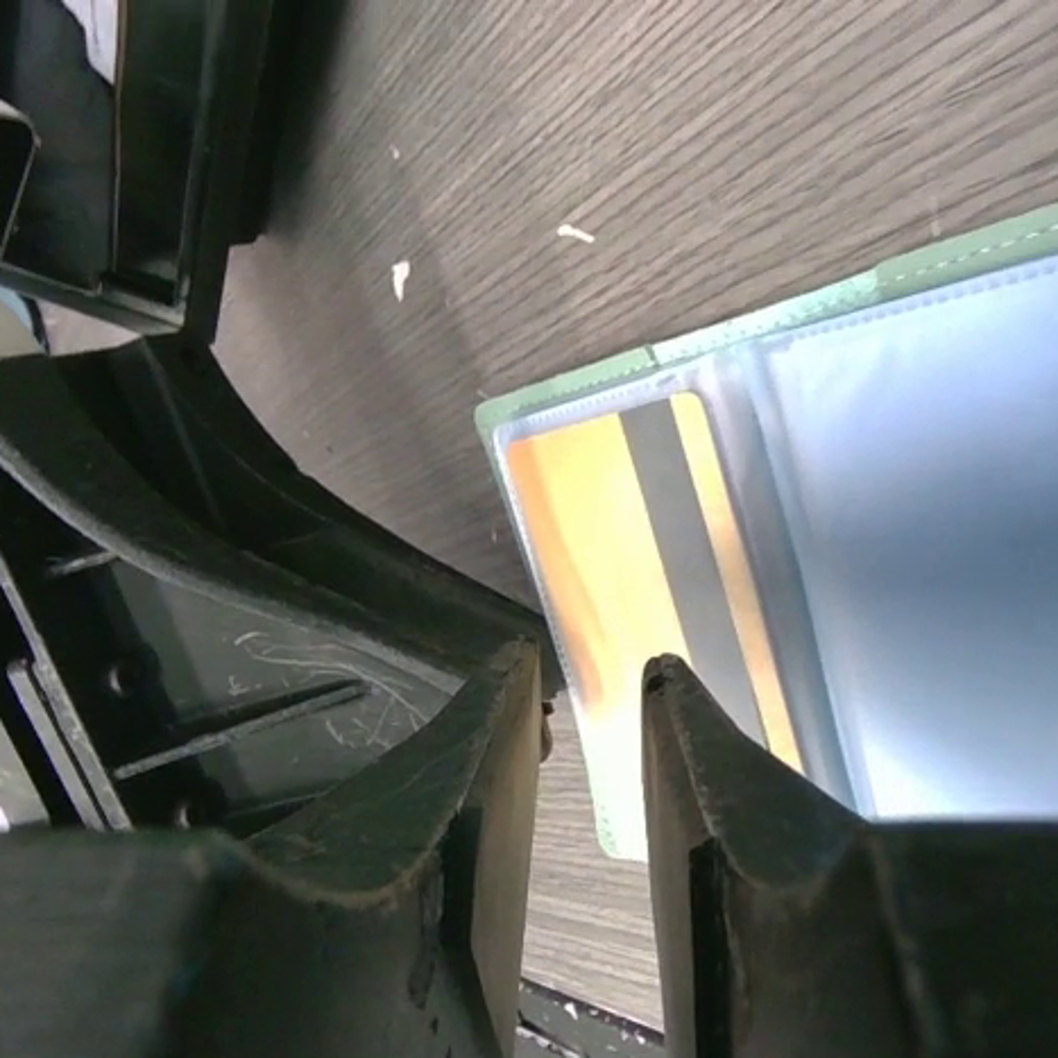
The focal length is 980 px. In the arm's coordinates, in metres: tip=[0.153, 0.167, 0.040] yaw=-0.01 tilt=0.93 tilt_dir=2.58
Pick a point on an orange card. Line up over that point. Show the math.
Orange card: at (599, 547)
Going straight down, the gripper lands at: (716, 615)
Gap right in the picture: about -0.029 m
Gap up in the picture: about 0.003 m
Picture right, in the arm's axes = (cos(yaw), sin(yaw)) = (cos(-0.01), sin(-0.01)) = (1.000, -0.010)
Picture up, in the arm's axes = (-sin(yaw), cos(yaw)) = (0.010, 1.000)
Move = gap right * picture right + gap up * picture up = -0.029 * (1.000, -0.010) + 0.003 * (0.010, 1.000) = (-0.029, 0.003) m
Target = tip + move = (0.153, 0.167) + (-0.029, 0.003) = (0.124, 0.170) m
Length of the move = sqrt((-0.029)^2 + 0.003^2) = 0.029 m
Lined up before moving (within 0.02 m)? 0.029 >= 0.02, so no
